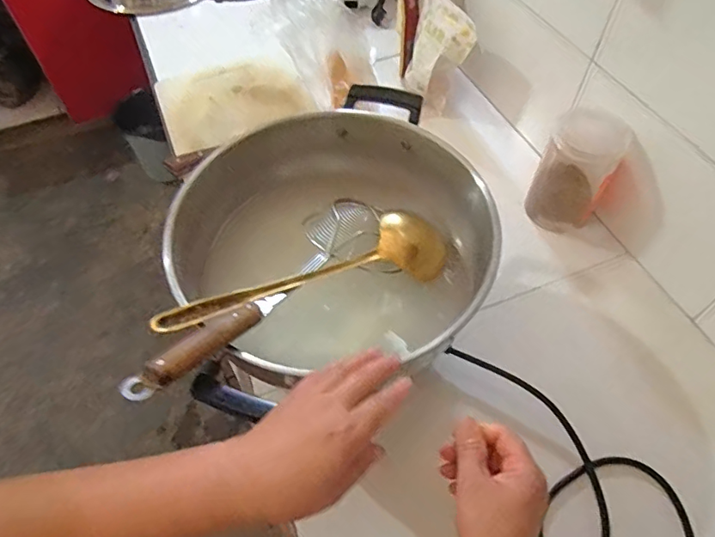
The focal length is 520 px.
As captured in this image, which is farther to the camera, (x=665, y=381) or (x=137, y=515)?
(x=665, y=381)

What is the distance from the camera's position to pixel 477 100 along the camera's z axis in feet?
3.148

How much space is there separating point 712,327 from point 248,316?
2.188 ft

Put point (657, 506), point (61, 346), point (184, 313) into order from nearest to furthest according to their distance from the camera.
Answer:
point (184, 313), point (657, 506), point (61, 346)

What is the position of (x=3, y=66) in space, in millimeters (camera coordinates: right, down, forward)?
(-1452, -830, 2003)

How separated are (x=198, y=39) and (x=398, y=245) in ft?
2.924

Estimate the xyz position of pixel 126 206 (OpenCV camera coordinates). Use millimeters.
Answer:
(-843, -228, 1833)

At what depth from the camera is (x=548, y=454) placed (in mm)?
643

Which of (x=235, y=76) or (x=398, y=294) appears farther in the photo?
(x=235, y=76)

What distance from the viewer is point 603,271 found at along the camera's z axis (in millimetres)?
813

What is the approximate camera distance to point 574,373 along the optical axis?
2.678 ft

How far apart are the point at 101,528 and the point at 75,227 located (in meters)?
1.749

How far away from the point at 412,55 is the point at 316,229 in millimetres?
524

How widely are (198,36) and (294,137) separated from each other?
73.2 centimetres

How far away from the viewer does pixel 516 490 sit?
0.380 m

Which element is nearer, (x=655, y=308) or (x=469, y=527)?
(x=469, y=527)

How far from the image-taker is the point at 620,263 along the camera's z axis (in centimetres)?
80.1

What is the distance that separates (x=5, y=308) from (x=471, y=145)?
155.2 cm

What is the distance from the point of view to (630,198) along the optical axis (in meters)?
0.760

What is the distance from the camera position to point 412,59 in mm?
981

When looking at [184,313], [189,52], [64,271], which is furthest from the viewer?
[64,271]

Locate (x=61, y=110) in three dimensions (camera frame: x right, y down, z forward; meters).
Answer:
(-1.208, -0.647, 2.013)

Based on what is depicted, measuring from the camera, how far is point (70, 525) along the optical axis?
0.324 meters
